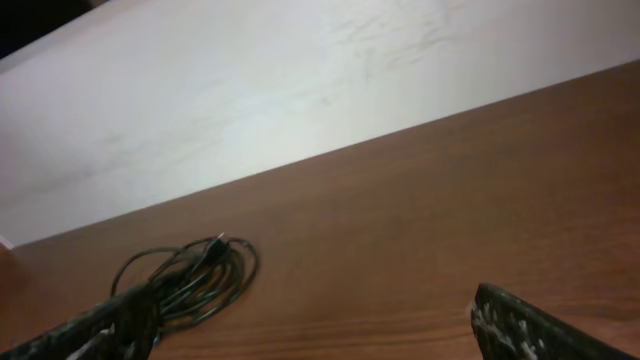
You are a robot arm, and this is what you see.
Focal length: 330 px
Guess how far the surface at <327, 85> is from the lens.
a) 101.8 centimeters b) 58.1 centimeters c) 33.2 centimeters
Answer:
b)
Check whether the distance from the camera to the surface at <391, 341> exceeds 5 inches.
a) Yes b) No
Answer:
a)
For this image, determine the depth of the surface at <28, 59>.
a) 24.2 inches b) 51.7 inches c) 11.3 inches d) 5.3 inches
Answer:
a)
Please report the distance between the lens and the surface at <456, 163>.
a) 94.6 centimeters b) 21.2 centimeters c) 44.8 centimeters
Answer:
c)
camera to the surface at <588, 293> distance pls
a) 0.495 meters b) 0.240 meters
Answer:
b)
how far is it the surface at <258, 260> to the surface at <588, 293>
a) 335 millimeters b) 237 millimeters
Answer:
a)
